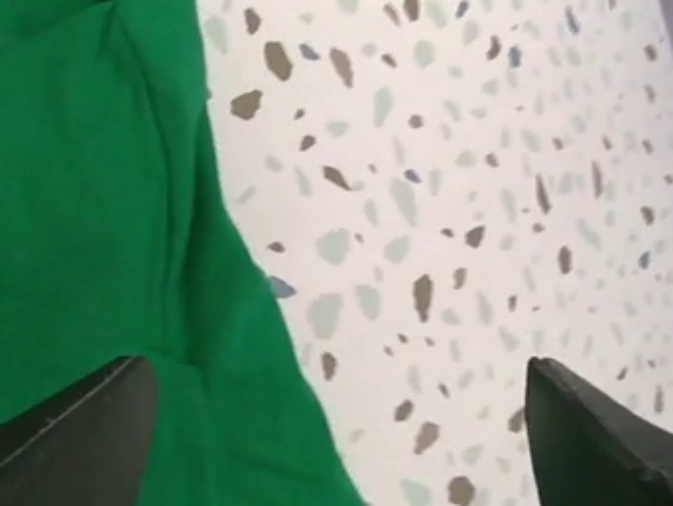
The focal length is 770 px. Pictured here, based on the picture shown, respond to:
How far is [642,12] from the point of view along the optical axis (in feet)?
2.058

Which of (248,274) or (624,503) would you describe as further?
(248,274)

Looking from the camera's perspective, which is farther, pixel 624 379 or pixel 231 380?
pixel 624 379

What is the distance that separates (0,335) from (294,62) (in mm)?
181

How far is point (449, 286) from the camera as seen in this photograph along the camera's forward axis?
1.348 ft

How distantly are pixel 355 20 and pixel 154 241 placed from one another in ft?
0.555

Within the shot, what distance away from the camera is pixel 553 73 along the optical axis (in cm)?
51.6

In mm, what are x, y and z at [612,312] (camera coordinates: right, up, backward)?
(192, -41, -521)

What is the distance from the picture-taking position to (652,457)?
0.092m

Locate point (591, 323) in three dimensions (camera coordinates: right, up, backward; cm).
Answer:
(16.9, -4.7, -49.9)

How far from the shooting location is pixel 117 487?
12.7 centimetres

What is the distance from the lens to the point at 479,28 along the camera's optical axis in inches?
18.33

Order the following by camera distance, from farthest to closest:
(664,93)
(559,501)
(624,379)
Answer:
(664,93)
(624,379)
(559,501)

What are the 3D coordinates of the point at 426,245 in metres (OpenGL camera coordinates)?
(0.048, 0.004, -0.403)

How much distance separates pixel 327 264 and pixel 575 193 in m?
0.230

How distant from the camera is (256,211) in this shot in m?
0.334

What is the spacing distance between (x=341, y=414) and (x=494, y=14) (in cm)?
27.8

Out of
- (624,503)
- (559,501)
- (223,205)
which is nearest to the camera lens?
(624,503)

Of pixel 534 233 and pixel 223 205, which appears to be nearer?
pixel 223 205

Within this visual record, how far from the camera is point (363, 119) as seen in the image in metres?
0.386

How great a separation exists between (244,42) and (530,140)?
21.7 centimetres

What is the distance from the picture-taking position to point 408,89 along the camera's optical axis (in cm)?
41.2

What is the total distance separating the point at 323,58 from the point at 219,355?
0.157 metres
